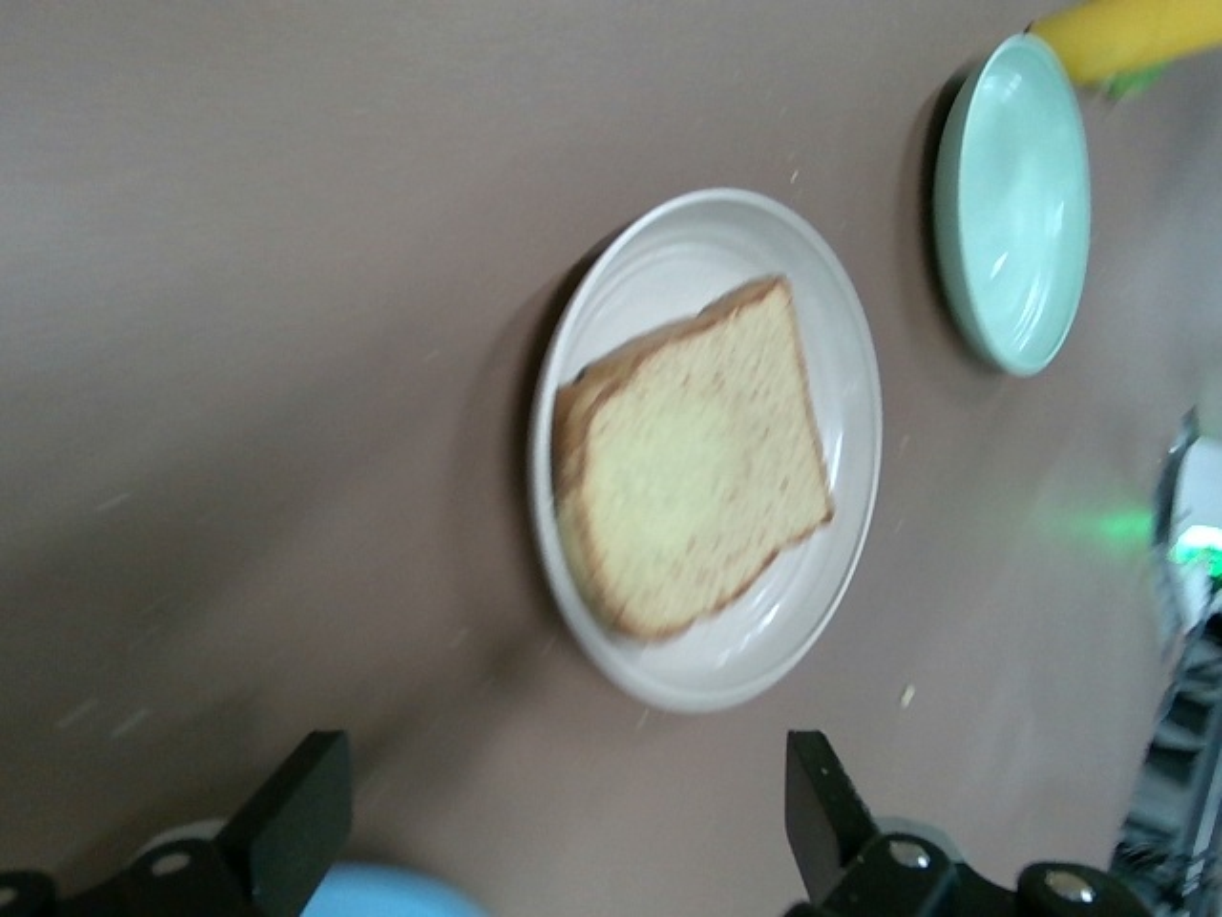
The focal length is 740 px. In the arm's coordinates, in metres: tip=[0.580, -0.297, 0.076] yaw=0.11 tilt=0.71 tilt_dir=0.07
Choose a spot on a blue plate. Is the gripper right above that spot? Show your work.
Blue plate: pixel (354, 889)
Going straight down, the gripper lands at: (400, 645)
Error right in the image: about -0.025 m
Error up in the image: about -0.063 m
Image right, in the arm's axes = (cos(yaw), sin(yaw)) = (cos(0.11), sin(0.11)) = (0.994, 0.110)
Image up, in the arm's axes = (-sin(yaw), cos(yaw)) = (-0.110, 0.994)
Move = error right * image right + error up * image up = -0.025 * (0.994, 0.110) + (-0.063) * (-0.110, 0.994) = (-0.018, -0.065) m
New position = tip + move = (0.580, -0.297) + (-0.018, -0.065) = (0.562, -0.362) m
Distance to move = sqrt((-0.018)^2 + (-0.065)^2) = 0.067 m
Lined up (within 0.02 m)? 0.067 >= 0.02, so no
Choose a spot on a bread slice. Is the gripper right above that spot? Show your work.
Bread slice: pixel (690, 476)
Going straight down, the gripper lands at: (400, 645)
Error right in the image: about 0.105 m
Error up in the image: about 0.045 m
Image right, in the arm's axes = (cos(yaw), sin(yaw)) = (cos(0.11), sin(0.11)) = (0.994, 0.110)
Image up, in the arm's axes = (-sin(yaw), cos(yaw)) = (-0.110, 0.994)
Move = error right * image right + error up * image up = 0.105 * (0.994, 0.110) + 0.045 * (-0.110, 0.994) = (0.099, 0.056) m
New position = tip + move = (0.580, -0.297) + (0.099, 0.056) = (0.679, -0.241) m
Distance to move = sqrt(0.099^2 + 0.056^2) = 0.114 m
Lined up (within 0.02 m)? 0.114 >= 0.02, so no
